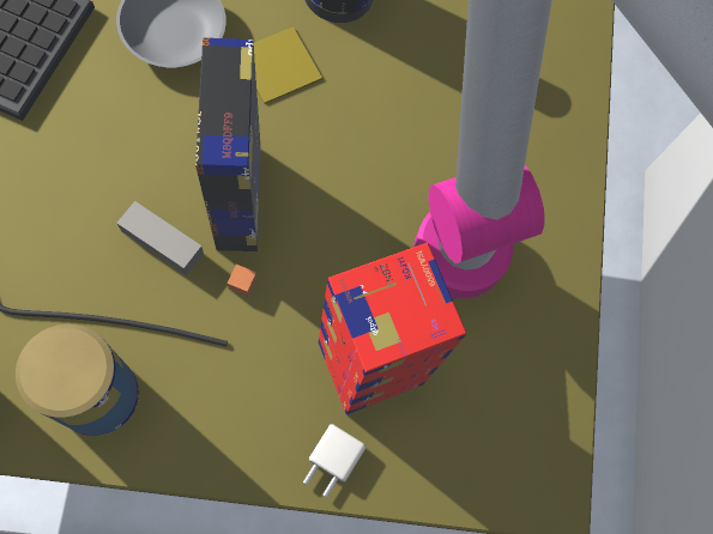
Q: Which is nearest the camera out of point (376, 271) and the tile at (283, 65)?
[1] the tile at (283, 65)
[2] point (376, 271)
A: 2
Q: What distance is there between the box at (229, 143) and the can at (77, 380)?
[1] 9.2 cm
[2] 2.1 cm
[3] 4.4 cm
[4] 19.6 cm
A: 4
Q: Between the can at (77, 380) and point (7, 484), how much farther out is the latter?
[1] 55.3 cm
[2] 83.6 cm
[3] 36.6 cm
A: 2
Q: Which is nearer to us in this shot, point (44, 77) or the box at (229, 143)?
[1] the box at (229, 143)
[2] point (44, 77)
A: 1
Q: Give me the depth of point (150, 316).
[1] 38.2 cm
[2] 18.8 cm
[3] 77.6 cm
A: 3
